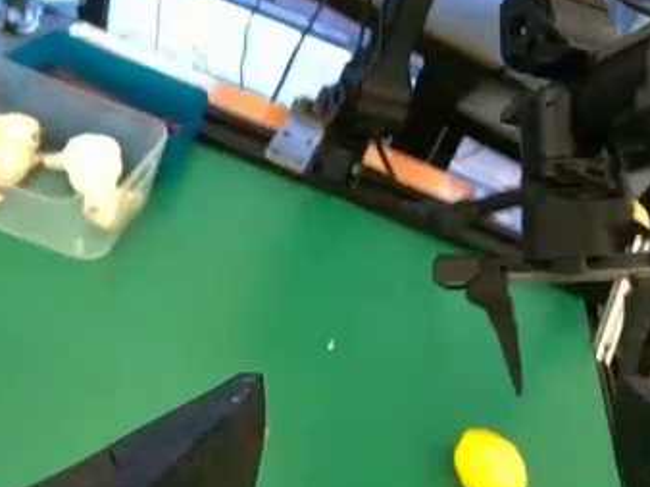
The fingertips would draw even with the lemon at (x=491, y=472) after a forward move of 33 centimeters.
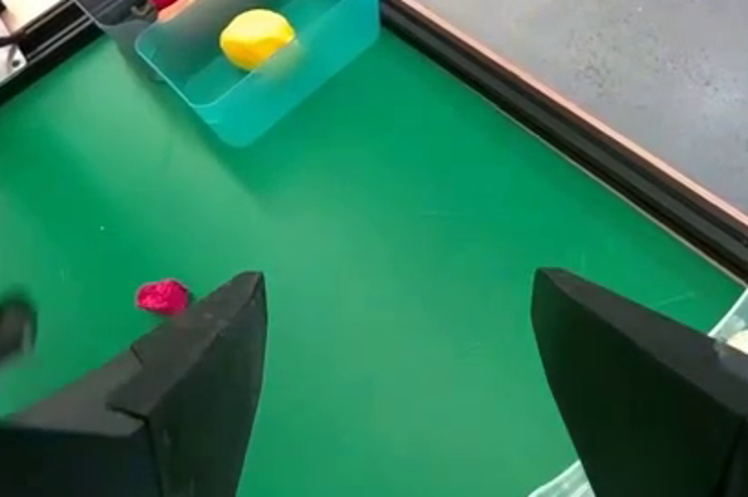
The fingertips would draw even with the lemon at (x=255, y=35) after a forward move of 43 centimeters.
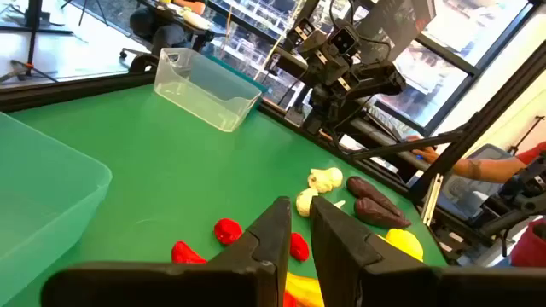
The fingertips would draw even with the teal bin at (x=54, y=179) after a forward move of 11 centimeters.
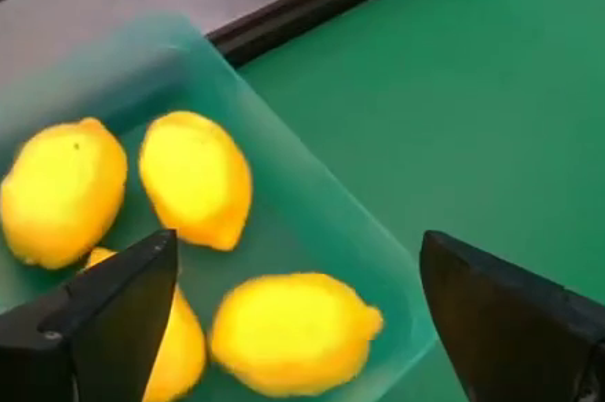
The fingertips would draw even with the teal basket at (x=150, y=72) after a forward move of 14 centimeters.
